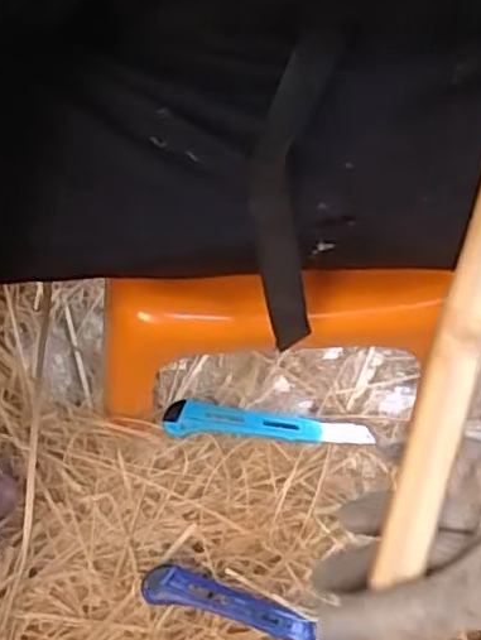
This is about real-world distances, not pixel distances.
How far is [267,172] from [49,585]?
0.42m

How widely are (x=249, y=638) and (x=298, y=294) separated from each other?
32.1 cm

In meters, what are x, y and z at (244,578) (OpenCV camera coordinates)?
(0.003, 0.215, 0.633)

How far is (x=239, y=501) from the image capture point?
67.4 centimetres

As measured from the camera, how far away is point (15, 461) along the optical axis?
67.6 centimetres

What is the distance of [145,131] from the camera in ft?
1.32

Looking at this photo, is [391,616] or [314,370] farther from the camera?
[314,370]

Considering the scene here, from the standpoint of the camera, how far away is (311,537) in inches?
25.68

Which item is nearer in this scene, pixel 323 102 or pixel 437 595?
pixel 437 595

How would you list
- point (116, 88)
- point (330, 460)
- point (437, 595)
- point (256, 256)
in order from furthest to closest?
point (330, 460) → point (256, 256) → point (116, 88) → point (437, 595)

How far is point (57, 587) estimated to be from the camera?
634 millimetres

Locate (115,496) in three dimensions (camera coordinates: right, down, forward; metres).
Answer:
(-0.110, 0.156, 0.669)

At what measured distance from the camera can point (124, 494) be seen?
0.67 metres

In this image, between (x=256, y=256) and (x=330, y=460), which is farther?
(x=330, y=460)

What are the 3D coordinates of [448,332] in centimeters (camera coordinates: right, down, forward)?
(8.4, 0.5, 32.1)

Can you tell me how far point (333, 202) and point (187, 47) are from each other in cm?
11.1

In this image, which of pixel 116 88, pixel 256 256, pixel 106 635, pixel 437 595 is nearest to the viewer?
pixel 437 595

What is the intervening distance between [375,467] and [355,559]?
13.70 inches

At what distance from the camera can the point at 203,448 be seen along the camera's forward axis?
694mm

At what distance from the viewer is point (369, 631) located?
1.079 feet

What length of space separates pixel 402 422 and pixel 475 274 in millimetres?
436

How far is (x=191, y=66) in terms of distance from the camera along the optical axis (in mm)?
395

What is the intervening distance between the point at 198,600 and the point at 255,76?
1.336ft
